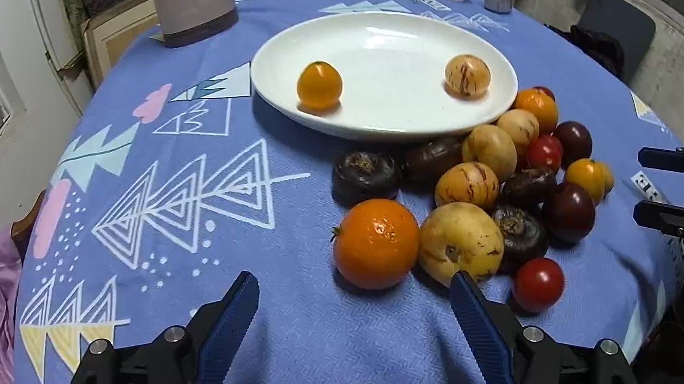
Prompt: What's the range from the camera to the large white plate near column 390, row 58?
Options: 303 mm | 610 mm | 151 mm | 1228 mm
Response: 303 mm

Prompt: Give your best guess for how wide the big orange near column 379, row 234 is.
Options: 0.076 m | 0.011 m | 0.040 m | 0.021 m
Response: 0.040 m

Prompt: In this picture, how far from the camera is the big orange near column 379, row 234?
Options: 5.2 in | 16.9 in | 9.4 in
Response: 5.2 in

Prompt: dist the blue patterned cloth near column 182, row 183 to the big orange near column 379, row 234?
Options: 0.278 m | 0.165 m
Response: 0.165 m

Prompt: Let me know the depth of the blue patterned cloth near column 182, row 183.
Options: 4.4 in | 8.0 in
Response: 8.0 in

